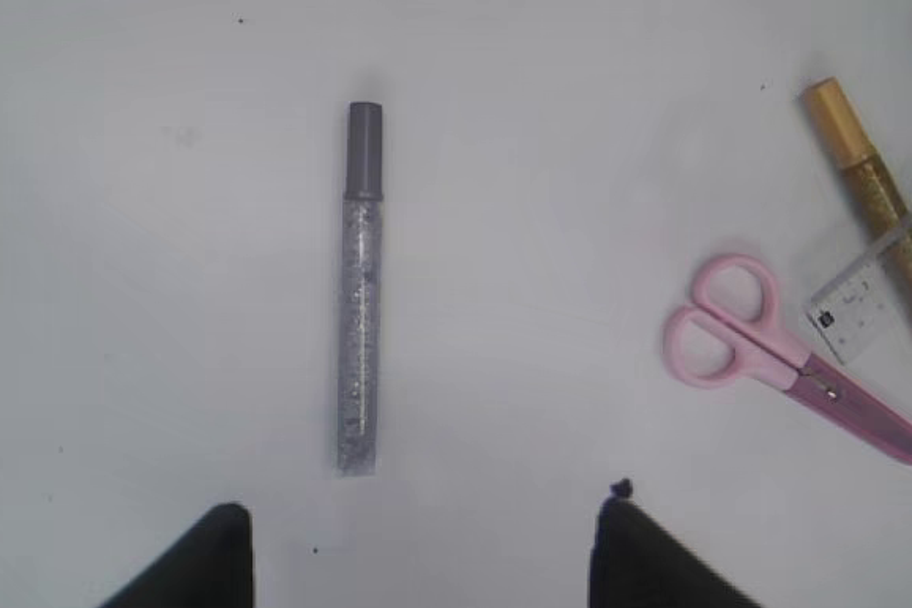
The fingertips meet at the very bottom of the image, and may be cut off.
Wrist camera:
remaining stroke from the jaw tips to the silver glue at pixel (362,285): 15.6 cm.
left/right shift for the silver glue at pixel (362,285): Left 1.9 cm.
